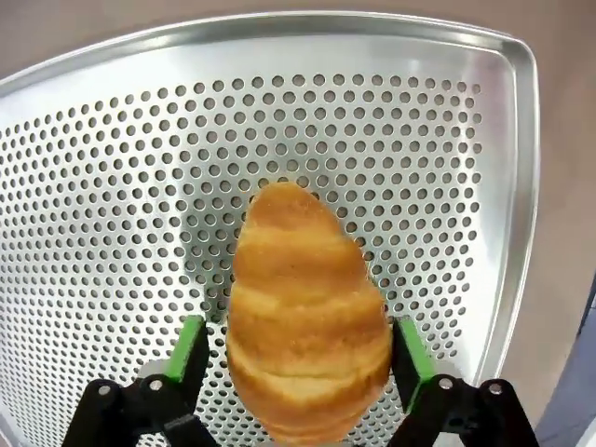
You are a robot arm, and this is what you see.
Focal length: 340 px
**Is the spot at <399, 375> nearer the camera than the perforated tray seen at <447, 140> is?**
yes

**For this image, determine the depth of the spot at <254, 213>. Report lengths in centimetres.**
From where the picture was taken, the spot at <254, 213> is about 12.1 cm away.

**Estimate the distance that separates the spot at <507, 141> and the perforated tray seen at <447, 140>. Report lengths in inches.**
The straight-line distance between the spot at <507, 141> and the perforated tray seen at <447, 140> is 1.4 in.

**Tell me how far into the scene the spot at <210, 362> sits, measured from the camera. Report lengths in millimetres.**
Relative to the camera, the spot at <210, 362> sits at a depth of 166 mm.

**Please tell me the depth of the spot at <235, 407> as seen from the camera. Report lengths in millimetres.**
The camera sees the spot at <235, 407> at a depth of 172 mm.

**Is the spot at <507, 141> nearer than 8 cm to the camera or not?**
no

